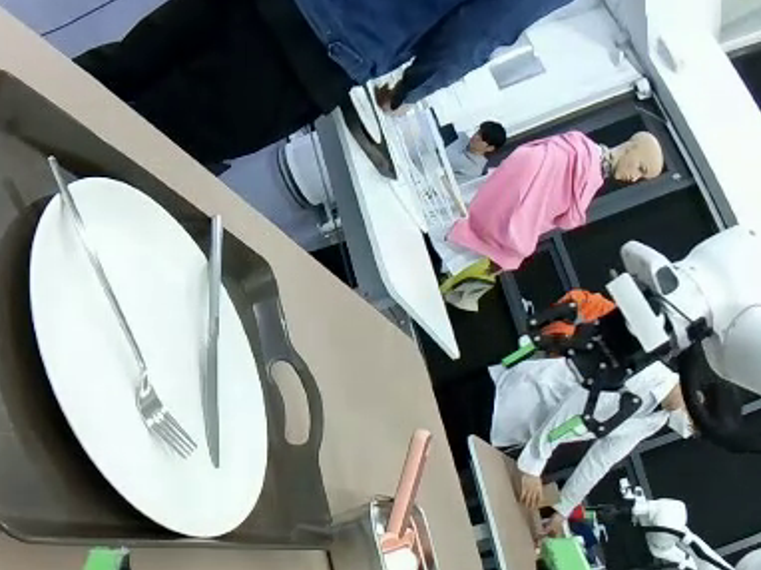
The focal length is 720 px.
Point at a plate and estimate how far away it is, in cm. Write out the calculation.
Location: (156, 266)
Opposite edges: (71, 186), (224, 532)
Apparent size = sqrt((224 - 71)**2 + (532 - 186)**2) = 378 px
True size ~ 24.7 cm
Distance from the camera = focal length * true size / apparent size = 720 * 24.7 / 378 = 47.0 cm
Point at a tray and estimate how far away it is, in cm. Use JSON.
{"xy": [36, 481], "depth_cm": 35.0}
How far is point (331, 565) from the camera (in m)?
0.652
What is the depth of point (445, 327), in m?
1.850
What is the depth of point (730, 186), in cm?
384.6
